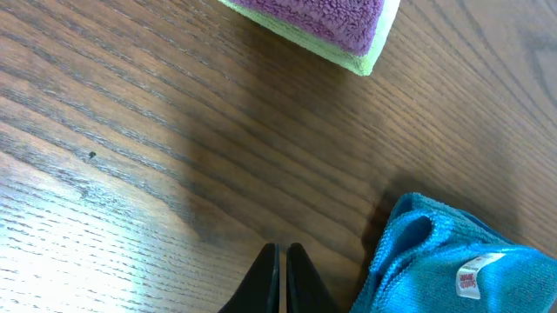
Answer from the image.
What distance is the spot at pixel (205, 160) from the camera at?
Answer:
15.1 cm
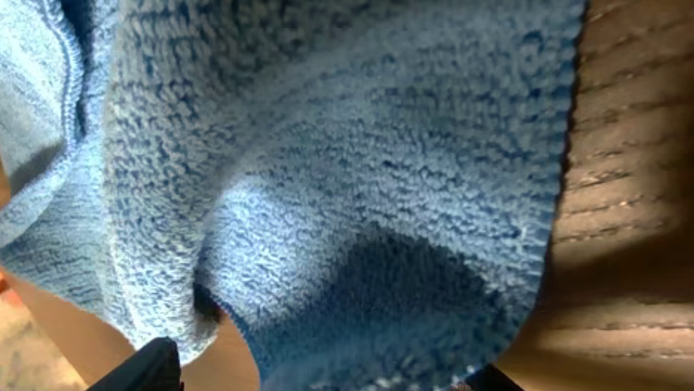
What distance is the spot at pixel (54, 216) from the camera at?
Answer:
19.2 cm
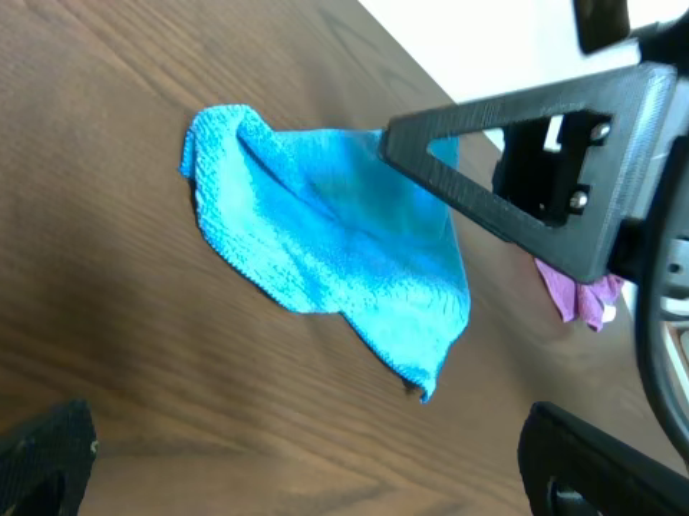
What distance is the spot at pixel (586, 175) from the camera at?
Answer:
14.9 cm
